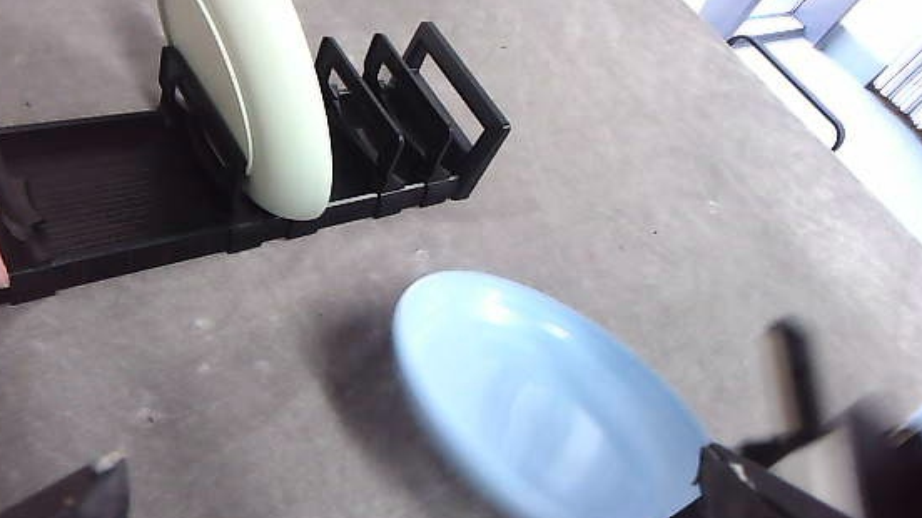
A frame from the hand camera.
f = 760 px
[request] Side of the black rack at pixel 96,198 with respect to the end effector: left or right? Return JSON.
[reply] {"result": "left"}
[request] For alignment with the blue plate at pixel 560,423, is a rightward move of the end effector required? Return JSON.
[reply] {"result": true}
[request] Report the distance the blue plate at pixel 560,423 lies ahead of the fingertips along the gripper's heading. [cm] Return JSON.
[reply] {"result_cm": 30}
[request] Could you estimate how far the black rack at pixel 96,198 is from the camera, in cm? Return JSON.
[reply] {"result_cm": 48}
